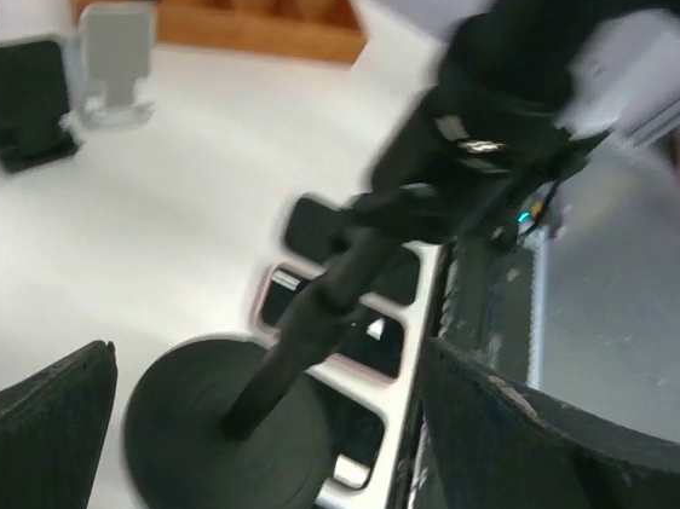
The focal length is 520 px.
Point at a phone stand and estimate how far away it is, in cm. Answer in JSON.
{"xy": [9, 84], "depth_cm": 39.9}
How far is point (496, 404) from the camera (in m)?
0.098
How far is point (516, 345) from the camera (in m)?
0.570
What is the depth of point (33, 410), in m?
0.097
